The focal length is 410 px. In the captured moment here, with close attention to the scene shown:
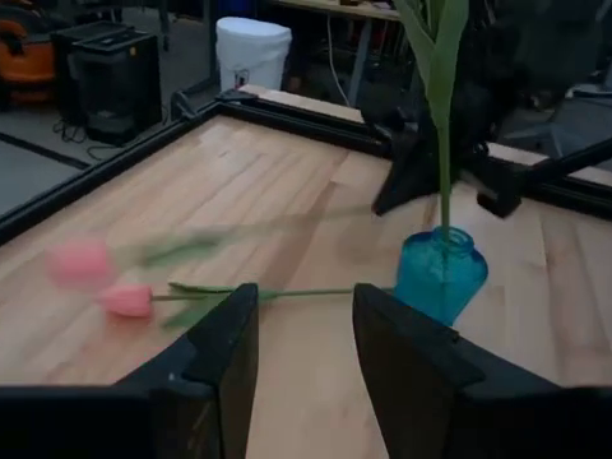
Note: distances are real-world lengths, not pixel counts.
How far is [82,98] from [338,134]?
2.08 m

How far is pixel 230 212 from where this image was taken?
19.45 inches

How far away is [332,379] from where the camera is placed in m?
0.33

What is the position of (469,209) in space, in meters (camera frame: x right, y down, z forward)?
(0.219, -0.026, 0.573)

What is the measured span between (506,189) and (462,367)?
34.8 centimetres

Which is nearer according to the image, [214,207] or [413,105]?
[413,105]

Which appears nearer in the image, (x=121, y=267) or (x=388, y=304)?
(x=388, y=304)

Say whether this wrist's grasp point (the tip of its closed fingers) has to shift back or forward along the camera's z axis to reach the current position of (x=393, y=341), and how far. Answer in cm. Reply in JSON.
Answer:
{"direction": "back", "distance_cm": 2.9}

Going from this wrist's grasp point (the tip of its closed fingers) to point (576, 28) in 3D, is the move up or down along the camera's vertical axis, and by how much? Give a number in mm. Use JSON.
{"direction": "up", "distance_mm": 178}

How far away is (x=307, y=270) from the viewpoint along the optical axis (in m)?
0.43

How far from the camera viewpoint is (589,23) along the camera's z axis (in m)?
0.34

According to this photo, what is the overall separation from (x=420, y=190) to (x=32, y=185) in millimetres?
2010

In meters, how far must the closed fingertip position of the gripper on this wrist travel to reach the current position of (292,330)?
0.27

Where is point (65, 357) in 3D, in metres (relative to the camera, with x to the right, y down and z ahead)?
(-0.189, 0.101, 0.308)

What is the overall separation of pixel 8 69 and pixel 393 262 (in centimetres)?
278.1

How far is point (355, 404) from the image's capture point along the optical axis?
31.6 centimetres

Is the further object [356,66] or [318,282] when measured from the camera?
[356,66]

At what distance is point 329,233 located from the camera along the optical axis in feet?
1.60

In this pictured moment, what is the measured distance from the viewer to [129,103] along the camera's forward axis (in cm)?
221.0

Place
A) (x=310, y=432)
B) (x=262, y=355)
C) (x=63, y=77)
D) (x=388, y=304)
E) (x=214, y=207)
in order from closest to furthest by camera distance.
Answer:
(x=388, y=304) → (x=310, y=432) → (x=262, y=355) → (x=214, y=207) → (x=63, y=77)

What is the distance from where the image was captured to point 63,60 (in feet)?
7.09

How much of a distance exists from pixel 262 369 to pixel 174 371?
0.28 meters

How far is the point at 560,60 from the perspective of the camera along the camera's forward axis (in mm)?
340

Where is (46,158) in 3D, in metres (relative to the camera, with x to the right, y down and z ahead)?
(-1.357, -0.371, 2.046)

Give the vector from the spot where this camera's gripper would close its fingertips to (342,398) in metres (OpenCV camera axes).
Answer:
(0.027, 0.110, 0.209)

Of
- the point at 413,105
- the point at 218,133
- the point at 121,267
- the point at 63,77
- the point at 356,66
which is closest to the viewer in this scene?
the point at 121,267

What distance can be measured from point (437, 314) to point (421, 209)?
0.22 metres
